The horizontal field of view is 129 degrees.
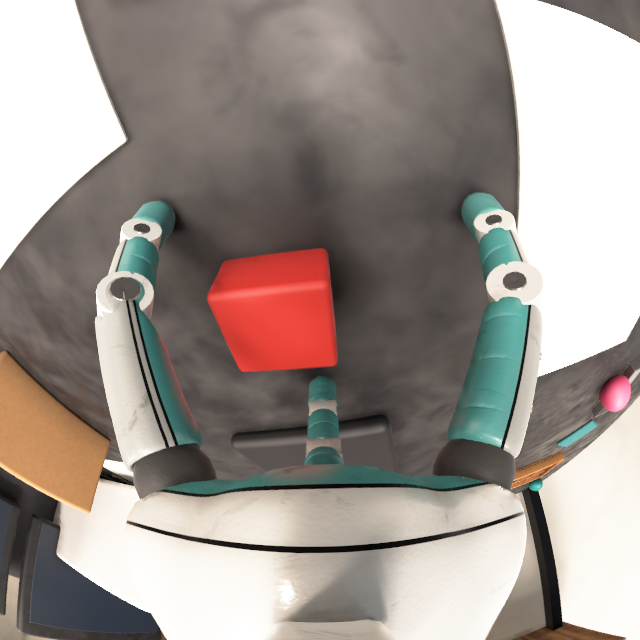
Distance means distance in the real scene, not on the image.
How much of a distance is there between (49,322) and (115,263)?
173 mm

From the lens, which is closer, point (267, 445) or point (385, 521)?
point (385, 521)

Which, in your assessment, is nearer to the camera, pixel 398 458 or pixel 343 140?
pixel 343 140

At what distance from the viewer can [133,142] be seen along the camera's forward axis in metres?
0.085

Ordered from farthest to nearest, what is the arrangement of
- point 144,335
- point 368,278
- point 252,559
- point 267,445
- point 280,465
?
point 280,465 → point 267,445 → point 368,278 → point 144,335 → point 252,559

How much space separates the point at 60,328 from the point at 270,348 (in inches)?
7.29

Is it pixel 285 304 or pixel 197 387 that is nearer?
pixel 285 304

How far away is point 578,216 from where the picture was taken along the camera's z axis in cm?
10.2

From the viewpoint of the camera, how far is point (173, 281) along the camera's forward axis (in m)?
0.135

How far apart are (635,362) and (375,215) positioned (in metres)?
0.428

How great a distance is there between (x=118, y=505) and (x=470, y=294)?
0.666 meters

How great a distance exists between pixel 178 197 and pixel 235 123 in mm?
41

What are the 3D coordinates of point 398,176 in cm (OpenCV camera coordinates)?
(3.2, -5.8, 10.2)

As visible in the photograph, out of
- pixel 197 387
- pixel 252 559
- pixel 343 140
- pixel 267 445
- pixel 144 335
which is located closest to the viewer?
pixel 252 559

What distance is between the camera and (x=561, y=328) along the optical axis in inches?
6.30

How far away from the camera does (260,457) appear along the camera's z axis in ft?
0.827

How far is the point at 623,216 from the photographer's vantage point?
95 mm

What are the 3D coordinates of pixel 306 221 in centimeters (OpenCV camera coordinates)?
(-0.6, -4.2, 11.6)

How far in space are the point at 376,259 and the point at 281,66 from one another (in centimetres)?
9.4

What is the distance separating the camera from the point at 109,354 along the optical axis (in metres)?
0.054

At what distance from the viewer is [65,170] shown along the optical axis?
83 millimetres

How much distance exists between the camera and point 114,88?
66mm

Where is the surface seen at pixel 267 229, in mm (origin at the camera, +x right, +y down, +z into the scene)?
(-23, -40, 118)
